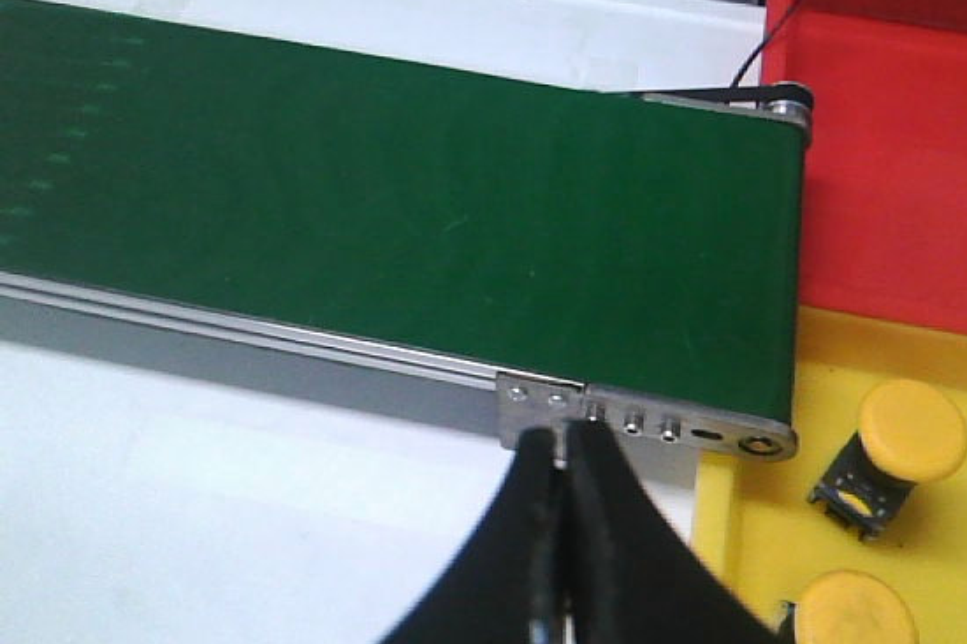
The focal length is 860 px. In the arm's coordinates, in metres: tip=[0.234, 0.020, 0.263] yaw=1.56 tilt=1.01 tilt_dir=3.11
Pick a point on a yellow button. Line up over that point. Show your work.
Yellow button: at (911, 428)
Where the gripper would land: below the picture
Error right in the picture ≈ 0.125 m
Error up in the picture ≈ 0.092 m
Picture right, in the arm's axes = (cos(yaw), sin(yaw)) = (cos(1.56), sin(1.56)) = (0.011, 1.000)
Picture up, in the arm's axes = (-sin(yaw), cos(yaw)) = (-1.000, 0.011)
Move = error right × picture right + error up × picture up = 0.125 × (0.011, 1.000) + 0.092 × (-1.000, 0.011) = (-0.091, 0.126) m
Target = tip + move = (0.234, 0.020) + (-0.091, 0.126) = (0.143, 0.146) m
Distance to move = √((-0.091)² + 0.126²) = 0.155 m
Already lined up (within 0.02 m)? 0.155 ≥ 0.02, so no
